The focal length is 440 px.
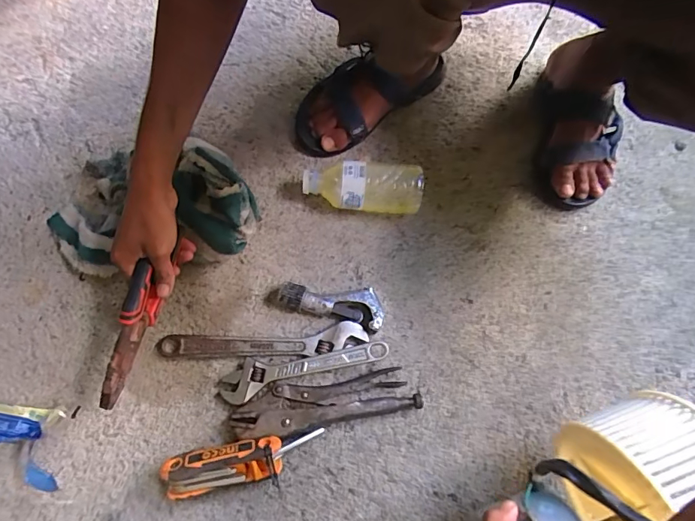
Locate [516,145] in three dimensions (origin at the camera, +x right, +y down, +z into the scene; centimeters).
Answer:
(23.8, -16.3, 63.7)

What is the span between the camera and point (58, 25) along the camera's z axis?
0.64m

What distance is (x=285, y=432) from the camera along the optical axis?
0.49 m

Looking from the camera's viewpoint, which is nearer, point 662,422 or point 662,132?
point 662,422

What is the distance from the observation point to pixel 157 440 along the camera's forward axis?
49.7 centimetres

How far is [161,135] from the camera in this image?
0.43 metres

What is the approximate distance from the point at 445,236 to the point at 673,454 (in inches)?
12.74

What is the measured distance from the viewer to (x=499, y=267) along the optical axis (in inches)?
23.34

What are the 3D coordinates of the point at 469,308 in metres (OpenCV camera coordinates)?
(0.155, 0.062, 0.573)

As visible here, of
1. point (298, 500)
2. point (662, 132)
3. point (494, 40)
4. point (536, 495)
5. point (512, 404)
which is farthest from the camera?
point (662, 132)

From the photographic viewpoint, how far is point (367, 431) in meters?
0.52

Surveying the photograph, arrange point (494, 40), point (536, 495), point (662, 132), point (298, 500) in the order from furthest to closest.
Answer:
point (662, 132)
point (494, 40)
point (298, 500)
point (536, 495)

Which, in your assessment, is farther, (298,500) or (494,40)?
(494,40)

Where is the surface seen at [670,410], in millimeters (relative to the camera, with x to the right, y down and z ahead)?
(293, 136, 417)

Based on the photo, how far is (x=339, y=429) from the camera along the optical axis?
516 millimetres

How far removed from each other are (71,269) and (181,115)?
0.862 ft

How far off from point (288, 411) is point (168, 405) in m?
0.14

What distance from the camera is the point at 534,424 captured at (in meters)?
0.54

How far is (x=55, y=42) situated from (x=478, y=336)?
73.5cm

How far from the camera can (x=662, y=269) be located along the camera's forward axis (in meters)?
0.62

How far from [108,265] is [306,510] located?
36.8 centimetres

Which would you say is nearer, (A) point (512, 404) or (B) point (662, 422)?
(B) point (662, 422)

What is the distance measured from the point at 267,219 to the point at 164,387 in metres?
0.24
